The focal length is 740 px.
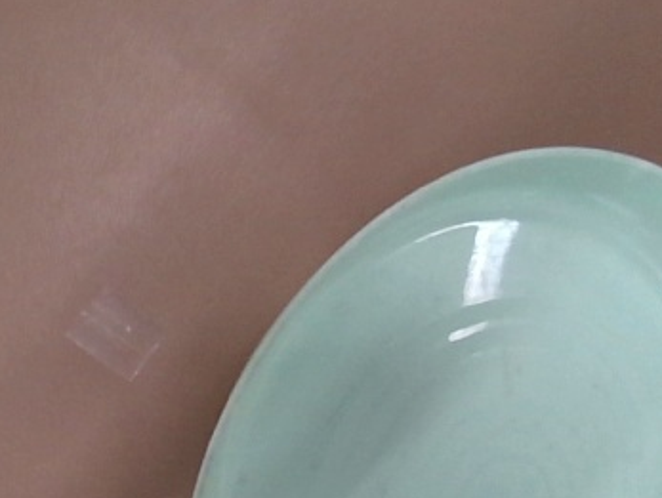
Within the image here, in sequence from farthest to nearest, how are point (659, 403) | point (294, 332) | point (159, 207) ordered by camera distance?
point (159, 207) → point (659, 403) → point (294, 332)

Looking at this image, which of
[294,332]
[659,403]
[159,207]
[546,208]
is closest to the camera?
[294,332]

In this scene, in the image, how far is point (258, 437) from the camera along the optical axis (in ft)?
0.527

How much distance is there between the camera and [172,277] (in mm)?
265

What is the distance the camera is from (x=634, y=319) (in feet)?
0.653

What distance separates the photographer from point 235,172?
0.267 m

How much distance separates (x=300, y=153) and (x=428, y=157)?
4.6 centimetres

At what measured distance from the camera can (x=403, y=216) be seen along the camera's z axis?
16.5 cm

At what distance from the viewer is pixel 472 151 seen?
0.278 metres

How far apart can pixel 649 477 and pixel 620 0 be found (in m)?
0.167

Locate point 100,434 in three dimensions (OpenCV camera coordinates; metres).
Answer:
(-0.086, 0.069, 0.264)

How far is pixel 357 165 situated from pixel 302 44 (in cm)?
4.7

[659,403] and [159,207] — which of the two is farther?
[159,207]

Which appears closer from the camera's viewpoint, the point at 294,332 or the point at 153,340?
the point at 294,332

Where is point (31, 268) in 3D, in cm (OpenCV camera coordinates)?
(-10.9, 0.7, 25.8)

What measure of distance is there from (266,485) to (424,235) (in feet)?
0.220

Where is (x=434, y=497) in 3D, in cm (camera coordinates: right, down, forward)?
(2.6, 6.3, 18.8)

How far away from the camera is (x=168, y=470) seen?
269 mm

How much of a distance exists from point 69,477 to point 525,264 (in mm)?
184

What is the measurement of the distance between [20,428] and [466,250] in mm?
181

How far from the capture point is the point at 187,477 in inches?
10.63

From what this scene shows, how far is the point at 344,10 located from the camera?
0.883 ft

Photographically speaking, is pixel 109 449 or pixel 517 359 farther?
pixel 109 449
